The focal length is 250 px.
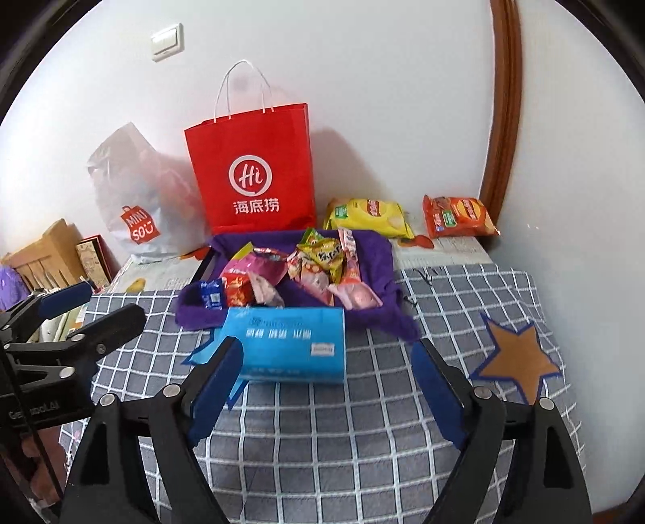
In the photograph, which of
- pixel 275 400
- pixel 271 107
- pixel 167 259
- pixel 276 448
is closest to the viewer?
pixel 276 448

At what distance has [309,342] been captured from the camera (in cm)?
27.0

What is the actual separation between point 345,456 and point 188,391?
22.3 centimetres

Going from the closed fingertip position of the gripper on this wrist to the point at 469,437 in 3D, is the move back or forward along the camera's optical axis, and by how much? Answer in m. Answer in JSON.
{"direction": "back", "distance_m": 0.075}

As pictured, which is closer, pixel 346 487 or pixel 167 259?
pixel 346 487

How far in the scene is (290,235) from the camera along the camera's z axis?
483 mm

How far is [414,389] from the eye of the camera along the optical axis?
0.897ft

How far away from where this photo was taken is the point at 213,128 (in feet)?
1.133

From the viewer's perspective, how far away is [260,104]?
0.434m

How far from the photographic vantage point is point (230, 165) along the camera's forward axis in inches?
15.80

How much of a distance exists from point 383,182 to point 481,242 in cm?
36.7

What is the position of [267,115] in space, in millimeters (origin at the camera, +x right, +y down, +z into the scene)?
(-99, -260, 339)

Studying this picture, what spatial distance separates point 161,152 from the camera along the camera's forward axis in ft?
1.532

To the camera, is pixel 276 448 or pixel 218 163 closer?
pixel 276 448

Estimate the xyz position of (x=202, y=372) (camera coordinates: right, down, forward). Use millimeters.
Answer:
(-48, 38, 81)

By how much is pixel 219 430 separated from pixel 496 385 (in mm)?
359

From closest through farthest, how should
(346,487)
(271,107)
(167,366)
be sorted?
(346,487) < (167,366) < (271,107)

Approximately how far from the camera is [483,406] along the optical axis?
61 mm

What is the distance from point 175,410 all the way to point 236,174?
17.22 inches

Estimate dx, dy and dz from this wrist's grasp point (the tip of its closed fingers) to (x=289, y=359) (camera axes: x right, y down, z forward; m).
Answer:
(-0.042, 0.056, 0.128)

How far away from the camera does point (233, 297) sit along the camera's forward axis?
1.131 ft

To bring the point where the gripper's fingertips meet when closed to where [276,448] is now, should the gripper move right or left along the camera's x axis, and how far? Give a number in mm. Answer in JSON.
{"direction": "left", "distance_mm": 58}

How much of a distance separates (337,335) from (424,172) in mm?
482

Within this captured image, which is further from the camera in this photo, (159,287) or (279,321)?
(159,287)

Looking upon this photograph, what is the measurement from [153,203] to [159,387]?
340mm

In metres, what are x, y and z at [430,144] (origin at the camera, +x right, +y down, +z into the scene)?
(0.247, -0.311, 0.502)

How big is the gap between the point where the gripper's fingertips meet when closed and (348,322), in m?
0.213
